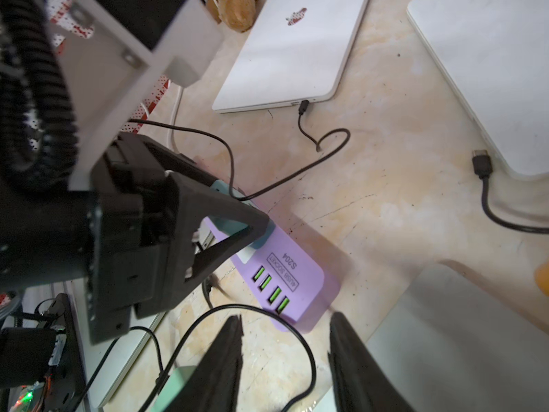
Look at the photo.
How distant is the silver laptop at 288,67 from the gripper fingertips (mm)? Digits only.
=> 303
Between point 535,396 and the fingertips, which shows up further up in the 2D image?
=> the fingertips
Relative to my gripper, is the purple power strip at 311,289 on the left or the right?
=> right
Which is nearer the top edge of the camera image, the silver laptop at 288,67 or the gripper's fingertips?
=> the silver laptop at 288,67
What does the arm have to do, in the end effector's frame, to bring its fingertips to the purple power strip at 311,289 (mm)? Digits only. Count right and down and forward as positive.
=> [18, 29, 51]
